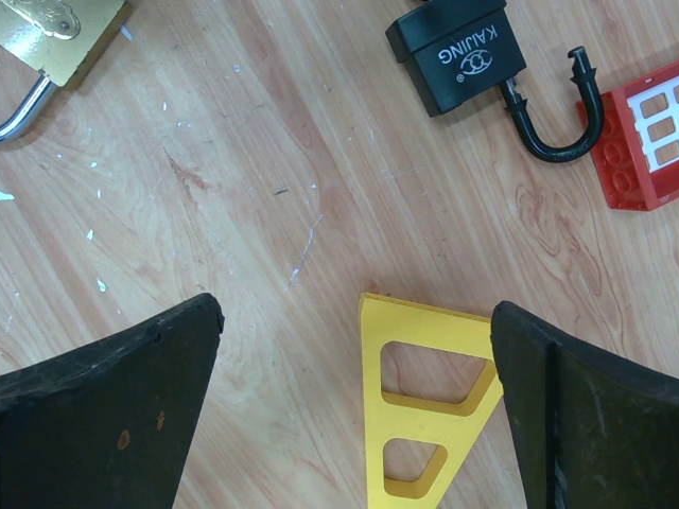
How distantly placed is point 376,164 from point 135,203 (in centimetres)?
12.4

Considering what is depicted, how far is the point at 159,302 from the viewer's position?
9.60 inches

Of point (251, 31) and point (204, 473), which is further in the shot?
point (204, 473)

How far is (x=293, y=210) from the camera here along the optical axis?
241 mm

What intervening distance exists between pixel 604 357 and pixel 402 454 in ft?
0.65

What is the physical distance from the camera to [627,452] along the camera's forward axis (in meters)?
0.07

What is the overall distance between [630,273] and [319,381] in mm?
192

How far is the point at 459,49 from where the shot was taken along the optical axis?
209mm

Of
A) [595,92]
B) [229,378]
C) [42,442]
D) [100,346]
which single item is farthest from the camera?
[229,378]

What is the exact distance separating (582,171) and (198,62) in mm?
213

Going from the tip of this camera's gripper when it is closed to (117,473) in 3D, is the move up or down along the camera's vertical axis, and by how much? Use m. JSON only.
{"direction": "down", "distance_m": 0.027}

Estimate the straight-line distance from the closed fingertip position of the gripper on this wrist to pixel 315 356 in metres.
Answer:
0.11

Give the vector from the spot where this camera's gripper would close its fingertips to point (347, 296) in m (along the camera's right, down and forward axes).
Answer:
(0.000, 0.006, 0.100)

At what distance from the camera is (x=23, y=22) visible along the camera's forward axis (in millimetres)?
208

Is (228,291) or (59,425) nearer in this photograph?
(59,425)

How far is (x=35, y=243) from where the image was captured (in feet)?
0.78

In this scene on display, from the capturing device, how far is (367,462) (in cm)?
24.7

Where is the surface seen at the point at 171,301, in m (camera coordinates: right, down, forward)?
(-0.087, 0.025, 0.244)

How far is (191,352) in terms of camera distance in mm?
129

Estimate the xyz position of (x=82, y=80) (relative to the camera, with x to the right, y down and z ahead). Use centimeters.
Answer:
(-12.4, -8.4, 22.7)

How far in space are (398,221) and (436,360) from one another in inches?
3.24

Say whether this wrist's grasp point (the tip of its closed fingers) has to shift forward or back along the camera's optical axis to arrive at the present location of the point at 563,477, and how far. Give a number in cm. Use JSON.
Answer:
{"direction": "back", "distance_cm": 6.1}

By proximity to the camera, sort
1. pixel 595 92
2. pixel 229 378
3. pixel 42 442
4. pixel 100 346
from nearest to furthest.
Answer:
pixel 42 442 < pixel 100 346 < pixel 595 92 < pixel 229 378

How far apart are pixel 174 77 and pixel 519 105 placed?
174 millimetres

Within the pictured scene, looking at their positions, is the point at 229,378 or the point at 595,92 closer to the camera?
the point at 595,92

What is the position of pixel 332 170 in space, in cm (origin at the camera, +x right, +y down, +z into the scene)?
(-0.3, -4.4, 24.0)

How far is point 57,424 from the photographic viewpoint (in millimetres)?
77
